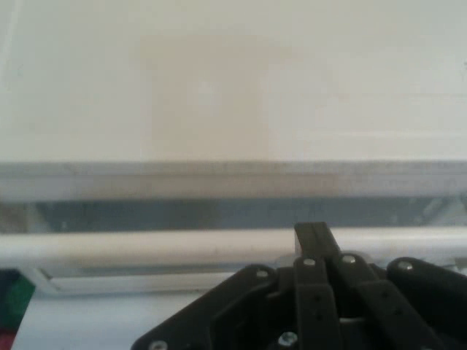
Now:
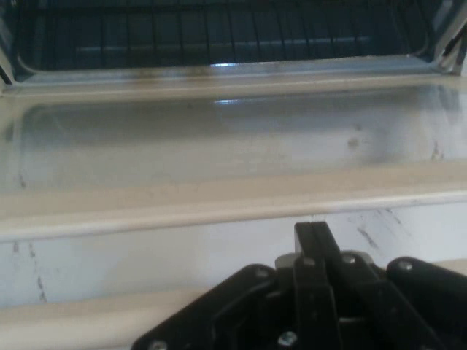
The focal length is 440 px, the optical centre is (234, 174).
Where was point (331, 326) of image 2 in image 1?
on the gripper
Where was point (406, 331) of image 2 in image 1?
on the gripper
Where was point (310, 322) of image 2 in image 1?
on the gripper
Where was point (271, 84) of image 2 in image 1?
hidden
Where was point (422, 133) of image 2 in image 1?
hidden
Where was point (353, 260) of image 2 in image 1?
on the gripper
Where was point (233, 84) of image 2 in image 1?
hidden
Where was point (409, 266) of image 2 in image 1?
on the gripper
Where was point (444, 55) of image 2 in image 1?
hidden
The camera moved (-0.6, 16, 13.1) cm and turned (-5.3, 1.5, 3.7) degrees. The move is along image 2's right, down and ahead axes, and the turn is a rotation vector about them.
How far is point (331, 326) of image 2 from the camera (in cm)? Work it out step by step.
Same point in image 1: it moves with the camera, so can't triangulate
Depth by eye ≈ 9.9 cm
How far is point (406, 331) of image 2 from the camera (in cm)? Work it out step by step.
Same point in image 1: it moves with the camera, so can't triangulate
Depth by eye ≈ 9.6 cm
